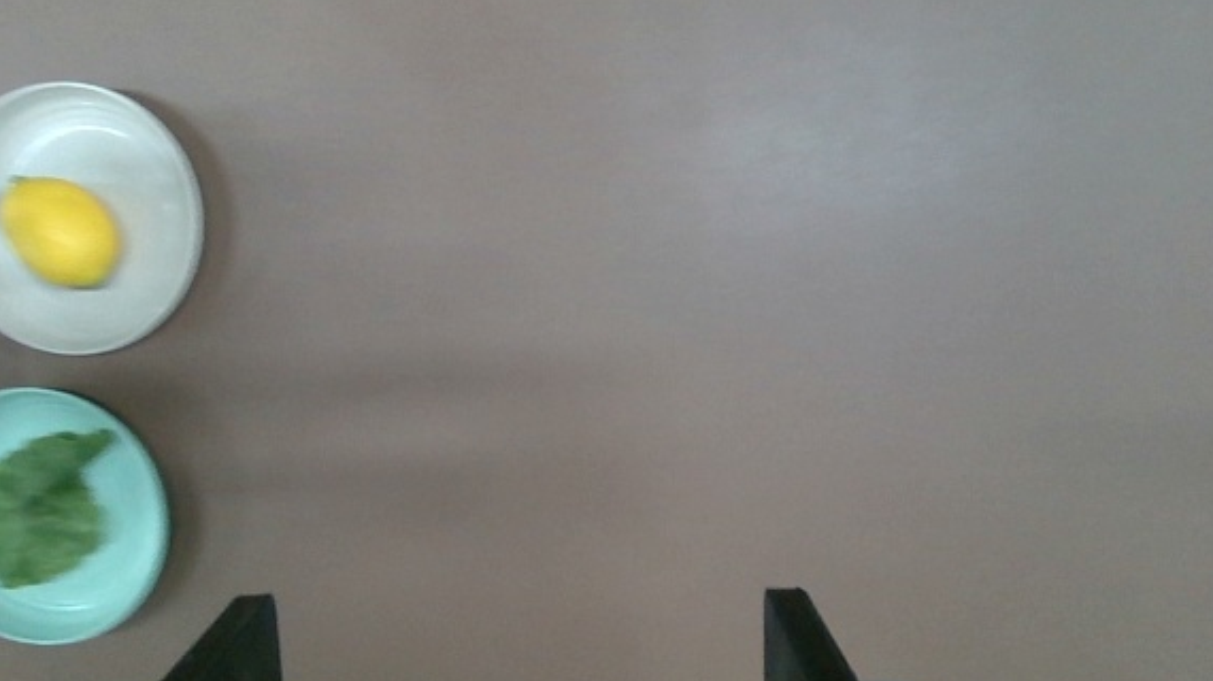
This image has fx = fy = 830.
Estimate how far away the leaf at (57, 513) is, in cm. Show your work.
Physical size ~ 9.5 cm
Endpoints: (16, 452), (86, 556)
Size in the image = sqrt((86 - 16)**2 + (556 - 452)**2) = 125 px
Depth = focal length * physical size / size in the image = 830 * 9.5 / 125 = 63.1 cm
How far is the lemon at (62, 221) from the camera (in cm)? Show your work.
Physical size ~ 6.9 cm
Endpoints: (37, 273), (80, 187)
Size in the image = sqrt((80 - 37)**2 + (273 - 187)**2) = 96 px
Depth = focal length * physical size / size in the image = 830 * 6.9 / 96 = 59.7 cm
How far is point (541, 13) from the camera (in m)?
0.58
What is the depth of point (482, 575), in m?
0.62
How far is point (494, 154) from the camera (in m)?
0.59
